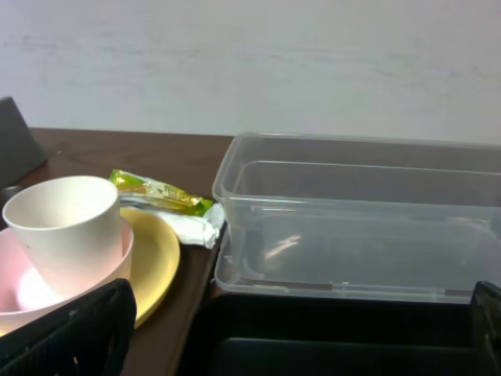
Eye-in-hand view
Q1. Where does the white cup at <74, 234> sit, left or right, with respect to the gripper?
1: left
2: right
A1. 1

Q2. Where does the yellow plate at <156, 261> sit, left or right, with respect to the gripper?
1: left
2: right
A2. 1

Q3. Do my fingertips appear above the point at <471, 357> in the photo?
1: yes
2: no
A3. 1

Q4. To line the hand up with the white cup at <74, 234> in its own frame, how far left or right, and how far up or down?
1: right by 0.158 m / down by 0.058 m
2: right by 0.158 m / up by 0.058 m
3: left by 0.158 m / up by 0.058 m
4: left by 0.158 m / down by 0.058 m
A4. 4

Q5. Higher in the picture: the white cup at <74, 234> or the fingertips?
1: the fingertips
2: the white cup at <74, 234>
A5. 2

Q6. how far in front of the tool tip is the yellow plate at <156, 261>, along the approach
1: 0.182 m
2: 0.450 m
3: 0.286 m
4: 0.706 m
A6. 1

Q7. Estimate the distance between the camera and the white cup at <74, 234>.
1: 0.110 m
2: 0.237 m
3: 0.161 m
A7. 2

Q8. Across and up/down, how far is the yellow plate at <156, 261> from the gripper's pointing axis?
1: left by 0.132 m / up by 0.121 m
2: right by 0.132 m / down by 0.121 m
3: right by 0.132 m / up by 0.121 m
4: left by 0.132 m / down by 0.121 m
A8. 4

